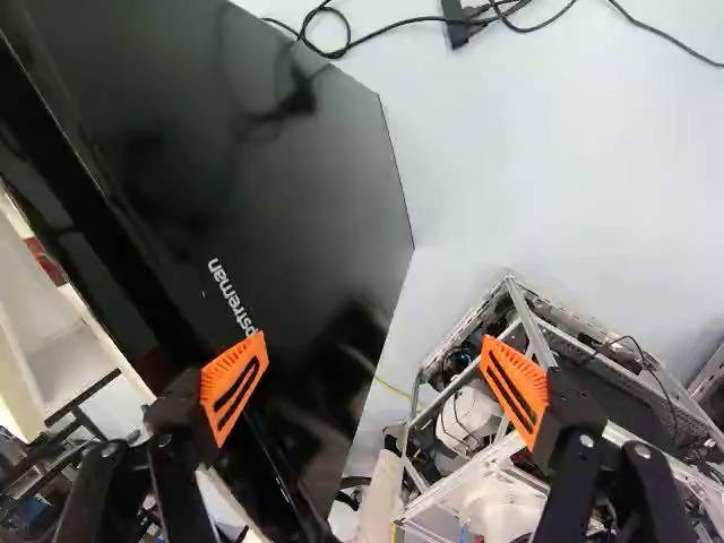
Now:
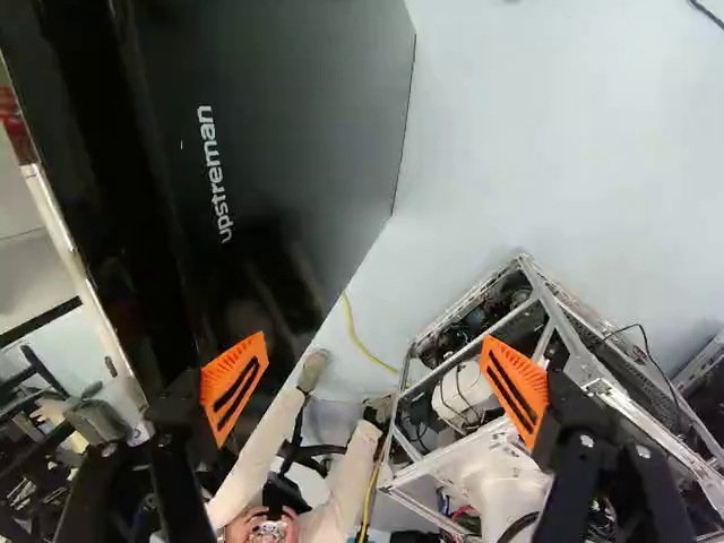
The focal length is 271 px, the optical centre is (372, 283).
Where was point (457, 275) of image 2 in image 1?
[454, 299]
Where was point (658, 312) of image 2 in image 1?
[664, 314]
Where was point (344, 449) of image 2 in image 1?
[369, 480]
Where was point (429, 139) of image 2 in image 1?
[405, 181]
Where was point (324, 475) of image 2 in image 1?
[355, 508]
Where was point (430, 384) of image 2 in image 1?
[435, 411]
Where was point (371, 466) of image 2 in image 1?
[396, 497]
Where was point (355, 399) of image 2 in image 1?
[377, 429]
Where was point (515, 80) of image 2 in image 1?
[474, 120]
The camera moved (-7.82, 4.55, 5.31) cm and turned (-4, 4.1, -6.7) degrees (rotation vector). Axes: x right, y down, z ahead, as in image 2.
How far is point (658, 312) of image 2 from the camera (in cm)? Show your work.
Same point in image 1: (664, 314)
Lens distortion: too large to triangulate
Estimated depth ~ 85.3 cm
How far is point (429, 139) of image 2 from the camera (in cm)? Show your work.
Same point in image 1: (405, 181)
Lens distortion: small
Corrected for the turn = (405, 181) rotated by (4, -4.1, 6.7) degrees = (399, 163)
Parallax in x = 399 - 429 = -30 px
Pixels from centre = 399 - 372 = 27 px
Depth = (focal length * move right - pixels from centre * move ahead) / parallax = (271 * (-7.82) - 27 * 5.31) / (-30) = (-2119.22 - 143.37) / (-30) = -2262.59 / (-30) = 75.4 cm
